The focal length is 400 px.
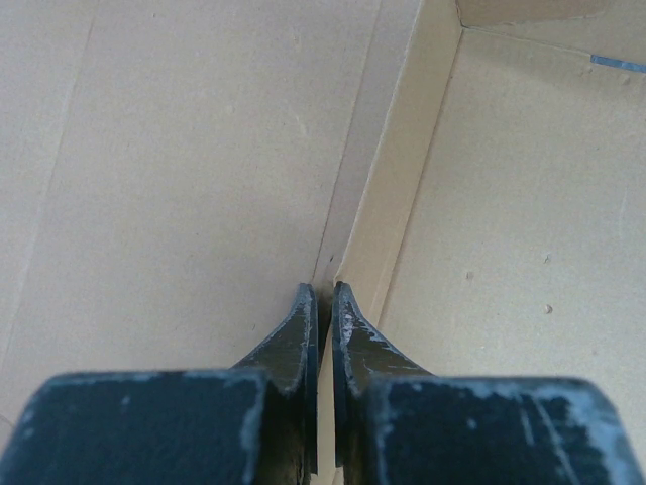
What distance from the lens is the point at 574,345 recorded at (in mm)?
176

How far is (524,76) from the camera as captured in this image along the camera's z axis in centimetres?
18.2

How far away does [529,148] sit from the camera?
18.1 cm

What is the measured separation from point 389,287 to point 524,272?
0.203ft

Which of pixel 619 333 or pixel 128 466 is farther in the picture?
pixel 619 333

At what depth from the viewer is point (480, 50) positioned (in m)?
0.185

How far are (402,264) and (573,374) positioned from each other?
9.1 centimetres

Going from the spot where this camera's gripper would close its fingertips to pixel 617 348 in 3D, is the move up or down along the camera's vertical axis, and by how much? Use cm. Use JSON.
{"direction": "down", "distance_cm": 2.8}

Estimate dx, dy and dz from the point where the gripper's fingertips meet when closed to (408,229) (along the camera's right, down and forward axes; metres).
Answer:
(0.040, -0.025, 0.037)

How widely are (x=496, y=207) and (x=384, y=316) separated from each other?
7.3 cm

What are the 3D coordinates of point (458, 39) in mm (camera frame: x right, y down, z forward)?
(61, -96, 185)

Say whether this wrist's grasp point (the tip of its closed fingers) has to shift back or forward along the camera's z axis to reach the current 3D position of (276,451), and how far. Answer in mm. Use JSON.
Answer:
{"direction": "back", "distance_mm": 106}

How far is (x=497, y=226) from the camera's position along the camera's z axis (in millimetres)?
181

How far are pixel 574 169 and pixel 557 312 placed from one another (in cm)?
6.6

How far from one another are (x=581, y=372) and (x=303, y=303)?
0.458 feet

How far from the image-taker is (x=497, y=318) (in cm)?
18.1

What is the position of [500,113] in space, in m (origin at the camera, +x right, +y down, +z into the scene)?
(0.080, -0.060, 0.183)

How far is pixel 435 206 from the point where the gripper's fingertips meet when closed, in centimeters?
7.3

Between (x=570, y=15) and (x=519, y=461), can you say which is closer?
(x=519, y=461)

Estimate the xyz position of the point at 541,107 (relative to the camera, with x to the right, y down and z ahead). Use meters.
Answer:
(0.099, -0.062, 0.181)

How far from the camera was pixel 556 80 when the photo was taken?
18.0cm

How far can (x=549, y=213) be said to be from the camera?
0.179 m

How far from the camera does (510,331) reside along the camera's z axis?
0.180 metres

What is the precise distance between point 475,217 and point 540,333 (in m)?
0.060

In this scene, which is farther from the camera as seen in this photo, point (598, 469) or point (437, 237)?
point (437, 237)
